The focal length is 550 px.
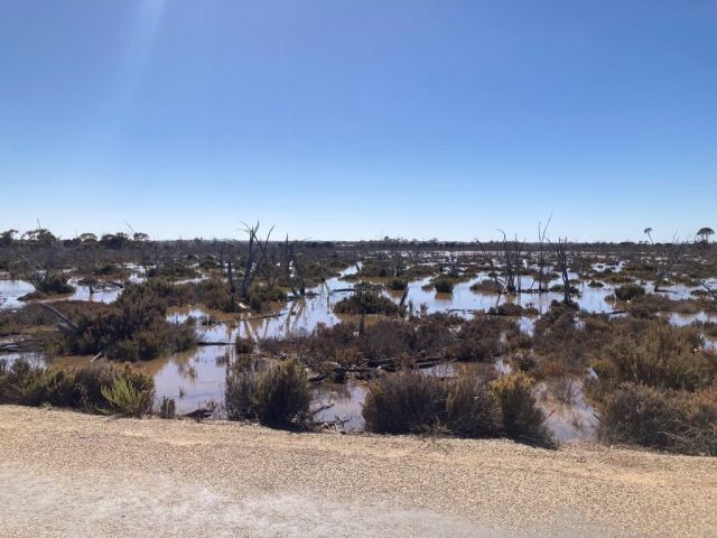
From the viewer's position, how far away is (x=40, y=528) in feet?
13.8

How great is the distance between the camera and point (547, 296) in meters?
30.8

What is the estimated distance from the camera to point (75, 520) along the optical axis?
4.34 metres

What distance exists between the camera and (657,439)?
24.0 ft

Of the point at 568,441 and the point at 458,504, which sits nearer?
the point at 458,504

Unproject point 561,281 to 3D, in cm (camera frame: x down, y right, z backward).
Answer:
(94, 1487, -3997)

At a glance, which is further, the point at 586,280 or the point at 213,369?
the point at 586,280

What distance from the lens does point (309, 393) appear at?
28.3 feet

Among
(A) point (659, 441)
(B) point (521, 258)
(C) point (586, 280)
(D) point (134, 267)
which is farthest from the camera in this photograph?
(B) point (521, 258)

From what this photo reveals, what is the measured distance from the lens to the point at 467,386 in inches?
316

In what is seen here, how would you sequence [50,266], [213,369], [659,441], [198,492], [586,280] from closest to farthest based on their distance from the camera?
[198,492], [659,441], [213,369], [50,266], [586,280]

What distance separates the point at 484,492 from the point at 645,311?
19301 millimetres

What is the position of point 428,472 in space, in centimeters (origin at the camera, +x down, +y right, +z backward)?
(205, 71, -552)

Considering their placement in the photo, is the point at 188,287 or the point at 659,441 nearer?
the point at 659,441

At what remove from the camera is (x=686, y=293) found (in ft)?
101

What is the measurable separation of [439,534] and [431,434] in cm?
323

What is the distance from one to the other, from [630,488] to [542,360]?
9.02 meters

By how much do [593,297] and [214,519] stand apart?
95.2 ft

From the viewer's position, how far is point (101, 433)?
6797mm

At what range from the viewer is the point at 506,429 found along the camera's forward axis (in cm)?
768

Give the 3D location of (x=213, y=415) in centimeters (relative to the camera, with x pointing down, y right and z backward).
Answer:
(241, -239, -900)

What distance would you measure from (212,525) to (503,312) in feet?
66.6

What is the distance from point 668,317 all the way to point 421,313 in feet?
31.0
